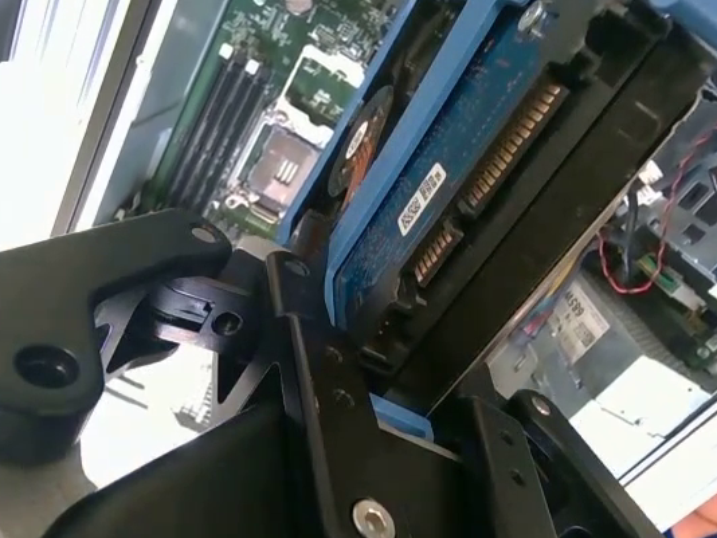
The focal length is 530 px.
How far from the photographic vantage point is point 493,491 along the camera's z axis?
0.08 m

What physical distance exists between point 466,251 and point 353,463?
0.04 meters

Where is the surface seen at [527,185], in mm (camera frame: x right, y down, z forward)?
(28, -14, 90)

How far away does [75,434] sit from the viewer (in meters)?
0.07

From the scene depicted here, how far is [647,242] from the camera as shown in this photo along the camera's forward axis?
15.45 inches

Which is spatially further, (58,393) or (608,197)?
(608,197)

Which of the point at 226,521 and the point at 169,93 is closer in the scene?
the point at 226,521

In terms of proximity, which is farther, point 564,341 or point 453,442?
point 564,341

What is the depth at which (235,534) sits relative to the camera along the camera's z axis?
0.06 metres

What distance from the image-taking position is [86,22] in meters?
0.41

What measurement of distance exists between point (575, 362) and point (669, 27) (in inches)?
13.56

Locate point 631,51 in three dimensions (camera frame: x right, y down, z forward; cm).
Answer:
(4.0, -3.2, 8.0)

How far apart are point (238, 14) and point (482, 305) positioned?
367 millimetres

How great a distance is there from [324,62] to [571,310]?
0.27 metres

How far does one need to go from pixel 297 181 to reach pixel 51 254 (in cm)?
36.4

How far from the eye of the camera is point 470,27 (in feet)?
0.36

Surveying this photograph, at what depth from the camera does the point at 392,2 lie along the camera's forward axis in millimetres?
390

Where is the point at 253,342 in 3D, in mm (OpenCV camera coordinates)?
(-22, 16, 112)

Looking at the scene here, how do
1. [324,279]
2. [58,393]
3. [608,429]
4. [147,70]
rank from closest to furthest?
[58,393] < [324,279] < [147,70] < [608,429]

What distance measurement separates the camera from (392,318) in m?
0.10

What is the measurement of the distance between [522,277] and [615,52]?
0.04m

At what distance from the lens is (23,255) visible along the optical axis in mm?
80

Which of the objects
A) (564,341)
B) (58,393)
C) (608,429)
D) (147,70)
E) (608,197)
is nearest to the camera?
(58,393)
